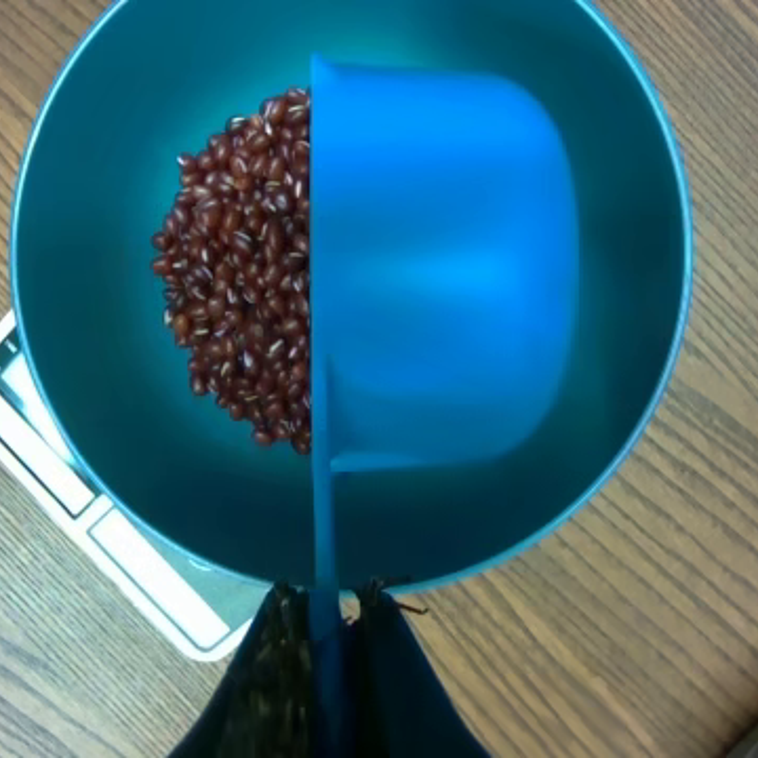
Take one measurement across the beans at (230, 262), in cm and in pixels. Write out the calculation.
Real size ≈ 9.7 cm
Opposite edges: (230, 121), (232, 418)
Size in the image = √((232 - 230)² + (418 - 121)²) = 297 px
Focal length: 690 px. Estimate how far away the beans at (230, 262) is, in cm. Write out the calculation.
Distance = focal length · real size / size in the image = 690 · 9.7 / 297 = 22.5 cm
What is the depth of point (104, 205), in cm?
20.2
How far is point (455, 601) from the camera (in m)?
0.28
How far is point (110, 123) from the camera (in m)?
0.19
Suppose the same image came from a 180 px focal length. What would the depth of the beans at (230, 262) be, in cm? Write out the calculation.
Distance = focal length · real size / size in the image = 180 · 9.7 / 297 = 5.9 cm
